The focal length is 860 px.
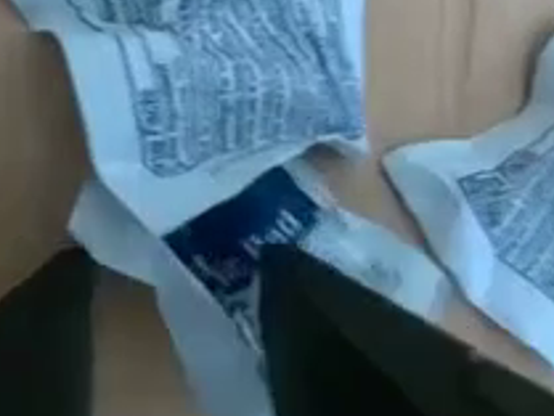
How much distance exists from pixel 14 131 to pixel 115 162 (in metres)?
0.014

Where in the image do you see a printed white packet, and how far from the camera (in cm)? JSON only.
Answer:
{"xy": [216, 35], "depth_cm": 10.6}

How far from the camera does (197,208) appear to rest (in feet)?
0.343

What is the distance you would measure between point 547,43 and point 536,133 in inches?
0.53

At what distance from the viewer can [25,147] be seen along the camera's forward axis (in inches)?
3.98

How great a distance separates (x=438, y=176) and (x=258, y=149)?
0.033 metres

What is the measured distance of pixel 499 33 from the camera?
0.134 meters

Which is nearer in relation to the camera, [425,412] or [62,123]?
[425,412]

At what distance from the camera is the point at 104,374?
111 millimetres

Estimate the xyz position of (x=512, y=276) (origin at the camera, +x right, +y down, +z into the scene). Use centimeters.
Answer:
(3.3, 1.0, 13.8)

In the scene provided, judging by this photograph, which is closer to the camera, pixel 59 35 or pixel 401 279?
pixel 59 35

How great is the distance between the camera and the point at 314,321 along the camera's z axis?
0.289 feet

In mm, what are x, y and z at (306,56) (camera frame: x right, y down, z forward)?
(3, -19, 113)

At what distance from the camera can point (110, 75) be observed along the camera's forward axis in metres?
0.098

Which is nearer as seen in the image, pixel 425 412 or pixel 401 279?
pixel 425 412

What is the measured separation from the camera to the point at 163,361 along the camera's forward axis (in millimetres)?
114

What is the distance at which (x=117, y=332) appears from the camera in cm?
11.1

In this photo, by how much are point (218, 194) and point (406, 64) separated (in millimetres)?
37
